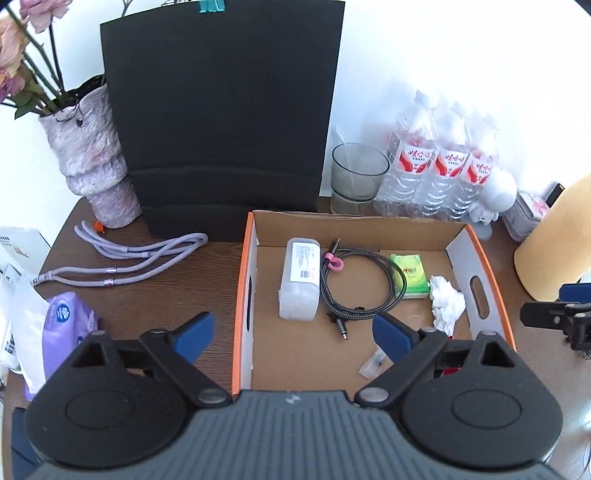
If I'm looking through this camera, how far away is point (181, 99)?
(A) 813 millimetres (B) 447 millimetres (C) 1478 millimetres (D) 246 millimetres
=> D
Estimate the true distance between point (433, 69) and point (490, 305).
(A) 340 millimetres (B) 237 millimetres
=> A
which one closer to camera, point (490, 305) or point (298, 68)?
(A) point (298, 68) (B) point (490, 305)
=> A
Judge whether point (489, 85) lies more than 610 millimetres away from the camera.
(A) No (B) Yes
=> A
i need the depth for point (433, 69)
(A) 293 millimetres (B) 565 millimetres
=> A
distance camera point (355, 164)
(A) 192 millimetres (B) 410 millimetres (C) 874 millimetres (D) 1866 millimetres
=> B
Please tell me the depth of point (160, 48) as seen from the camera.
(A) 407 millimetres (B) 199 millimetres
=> B
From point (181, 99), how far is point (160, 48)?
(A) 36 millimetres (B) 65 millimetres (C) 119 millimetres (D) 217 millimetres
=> B
